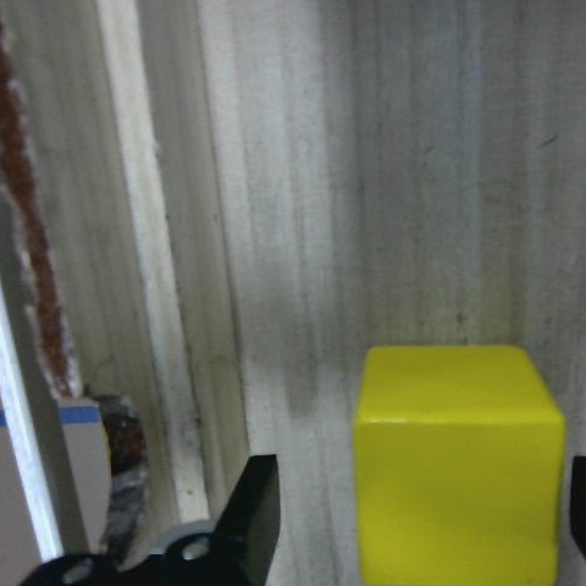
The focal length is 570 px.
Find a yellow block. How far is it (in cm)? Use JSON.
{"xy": [458, 424], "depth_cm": 13.2}
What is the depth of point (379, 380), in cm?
15.2
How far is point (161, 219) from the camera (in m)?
0.153
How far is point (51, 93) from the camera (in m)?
0.132
